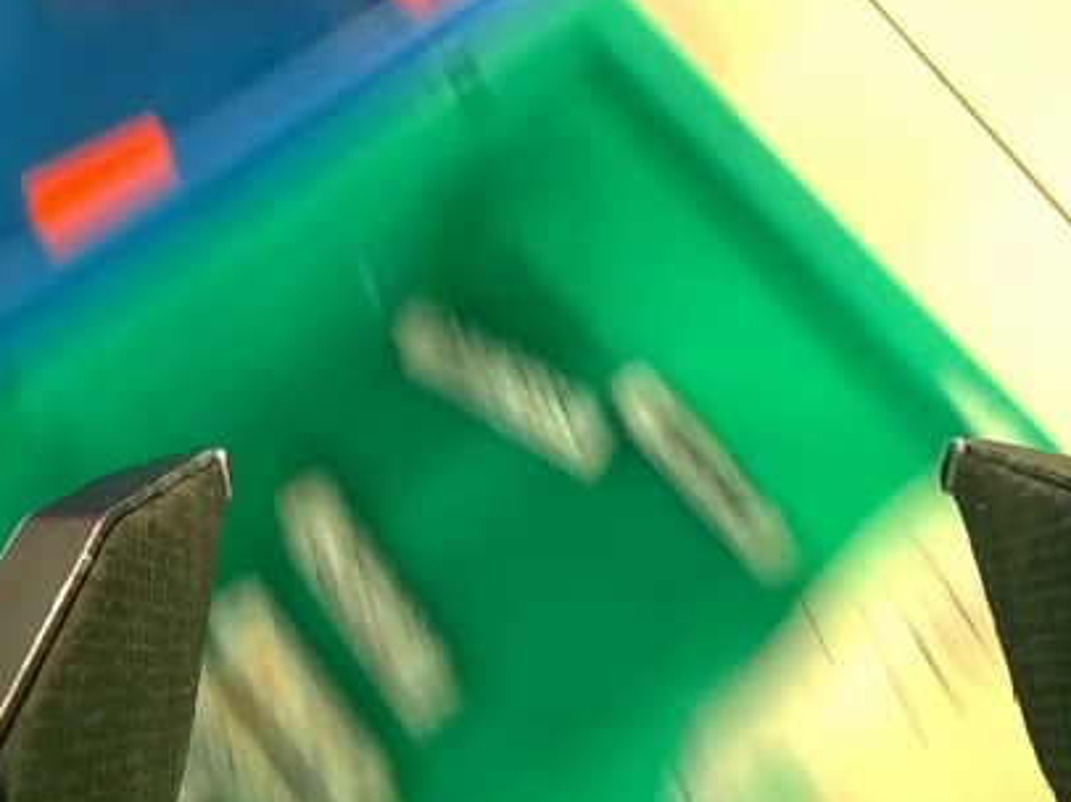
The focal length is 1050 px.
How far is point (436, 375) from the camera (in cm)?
21.7
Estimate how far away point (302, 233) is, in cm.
17.1
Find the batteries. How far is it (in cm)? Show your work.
Location: (365, 600)
Endpoints: (288, 484), (444, 719)
Size in pixels = √((444 − 288)² + (719 − 484)²) = 282 px
Real size ≈ 5.4 cm
Distance = focal length × real size ÷ size in pixels = 1050 × 5.4 ÷ 282 = 20.1 cm
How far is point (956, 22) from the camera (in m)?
0.27
